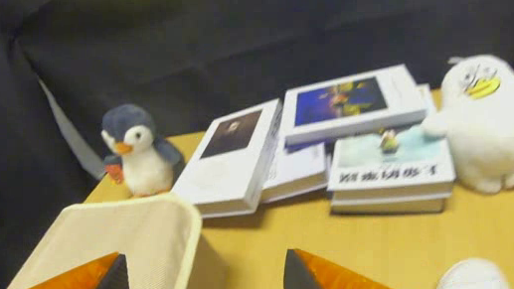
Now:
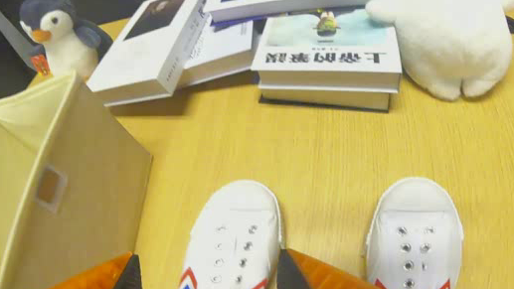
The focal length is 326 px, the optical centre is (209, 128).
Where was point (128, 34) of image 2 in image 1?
[204, 152]
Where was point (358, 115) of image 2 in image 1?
[417, 218]
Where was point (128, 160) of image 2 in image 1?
[209, 264]
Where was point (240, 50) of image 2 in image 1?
[314, 171]
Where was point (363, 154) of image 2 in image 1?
[425, 253]
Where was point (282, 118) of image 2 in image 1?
[353, 227]
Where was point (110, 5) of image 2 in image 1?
[179, 119]
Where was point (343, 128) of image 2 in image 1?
[407, 233]
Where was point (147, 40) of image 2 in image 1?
[225, 161]
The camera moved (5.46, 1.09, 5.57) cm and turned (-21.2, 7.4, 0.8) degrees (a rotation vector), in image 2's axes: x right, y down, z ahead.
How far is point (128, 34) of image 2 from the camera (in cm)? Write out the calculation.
Same point in image 1: (204, 152)
Lens distortion: too large to triangulate
Estimated depth: about 54.5 cm
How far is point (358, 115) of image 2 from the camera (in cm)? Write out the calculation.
Same point in image 1: (417, 218)
Lens distortion: too large to triangulate
Estimated depth: about 36.0 cm
